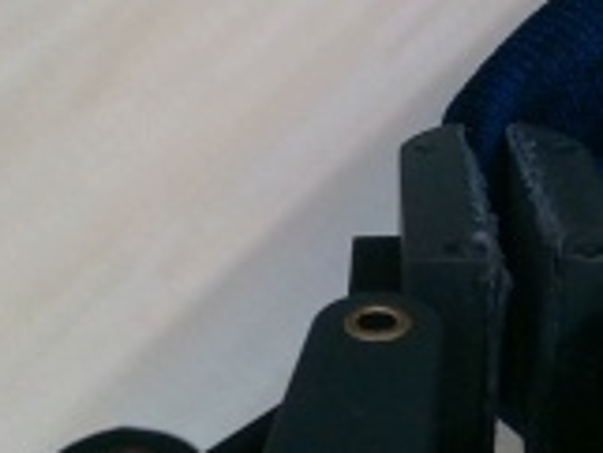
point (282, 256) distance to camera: 24.3 cm
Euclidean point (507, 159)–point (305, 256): 14.1 cm
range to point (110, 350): 24.2 cm
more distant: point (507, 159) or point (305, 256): point (305, 256)
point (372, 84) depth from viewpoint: 26.1 cm
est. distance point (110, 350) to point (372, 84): 11.2 cm
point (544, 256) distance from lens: 7.7 cm
